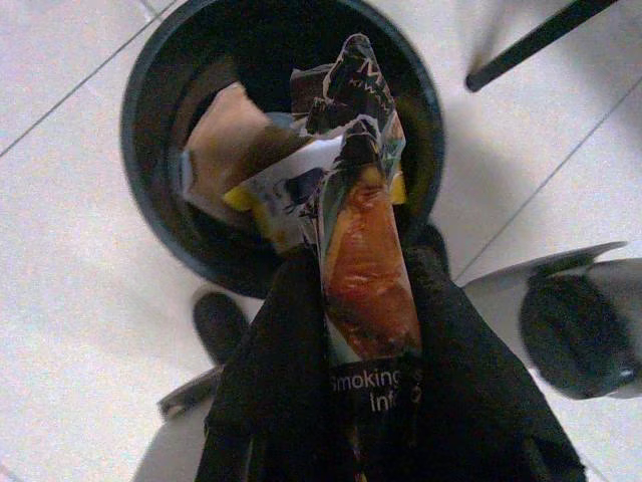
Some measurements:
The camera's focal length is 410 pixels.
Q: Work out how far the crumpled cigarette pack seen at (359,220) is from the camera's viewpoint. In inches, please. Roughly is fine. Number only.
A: 3
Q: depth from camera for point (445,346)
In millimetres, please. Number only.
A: 61
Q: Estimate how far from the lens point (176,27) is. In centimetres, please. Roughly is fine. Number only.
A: 30
